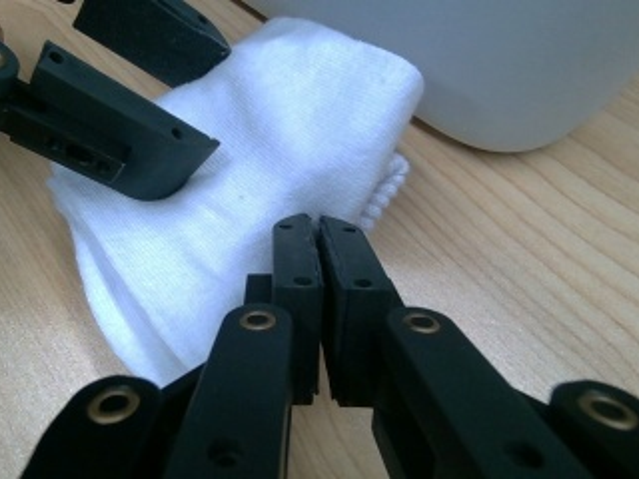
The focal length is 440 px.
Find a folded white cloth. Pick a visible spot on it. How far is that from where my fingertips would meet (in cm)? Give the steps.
Where the fingertips would meet: at (311, 264), depth ≈ 11.2 cm
Folded white cloth: at (274, 120), depth ≈ 12.0 cm
Forward = object depth - fingertip depth = 12.0 - 11.2 = 0.8 cm
Right of the fingertips ≈ -0.9 cm
Down from the fingertips ≈ -3.9 cm
Straight-line distance = √(forward² + right² + down²) = √(0.8² + (-0.9)² + (-3.9)²) = 4.1 cm
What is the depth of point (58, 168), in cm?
11.5
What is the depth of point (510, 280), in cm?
12.2
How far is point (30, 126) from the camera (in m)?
0.091
